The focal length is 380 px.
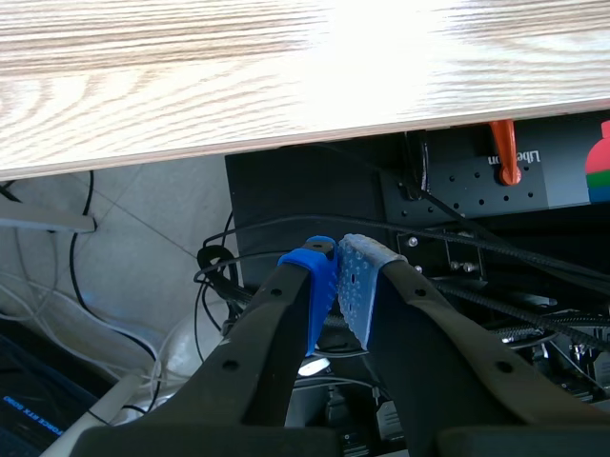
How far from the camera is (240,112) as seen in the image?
15.8cm

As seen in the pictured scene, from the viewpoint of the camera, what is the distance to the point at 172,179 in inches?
30.06

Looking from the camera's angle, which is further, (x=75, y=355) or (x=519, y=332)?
(x=75, y=355)

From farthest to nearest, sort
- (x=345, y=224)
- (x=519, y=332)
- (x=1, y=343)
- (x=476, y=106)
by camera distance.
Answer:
(x=1, y=343), (x=345, y=224), (x=519, y=332), (x=476, y=106)

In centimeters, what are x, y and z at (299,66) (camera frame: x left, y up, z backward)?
(0.3, 7.4, -16.3)

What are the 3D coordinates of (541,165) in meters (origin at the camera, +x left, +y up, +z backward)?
(-0.257, 0.079, -0.408)

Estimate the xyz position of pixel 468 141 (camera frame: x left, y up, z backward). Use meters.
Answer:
(-0.171, 0.102, -0.398)

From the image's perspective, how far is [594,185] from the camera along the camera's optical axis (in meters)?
0.234

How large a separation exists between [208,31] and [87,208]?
70.4 cm

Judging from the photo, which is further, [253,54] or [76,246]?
[76,246]

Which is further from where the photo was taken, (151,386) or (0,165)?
(151,386)

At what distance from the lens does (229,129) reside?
15.7cm

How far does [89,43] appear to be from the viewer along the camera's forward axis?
15.1 cm

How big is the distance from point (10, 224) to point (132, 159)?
53.4 cm

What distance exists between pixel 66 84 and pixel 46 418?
2.148 ft

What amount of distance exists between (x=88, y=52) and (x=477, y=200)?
36.8cm

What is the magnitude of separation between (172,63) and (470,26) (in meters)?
0.137

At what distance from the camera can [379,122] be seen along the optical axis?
16.7 centimetres

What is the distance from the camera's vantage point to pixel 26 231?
71.6cm

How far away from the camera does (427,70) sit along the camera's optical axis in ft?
0.561

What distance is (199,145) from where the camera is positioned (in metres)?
0.156

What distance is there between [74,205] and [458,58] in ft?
2.541

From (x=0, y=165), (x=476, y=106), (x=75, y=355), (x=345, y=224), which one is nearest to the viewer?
(x=0, y=165)
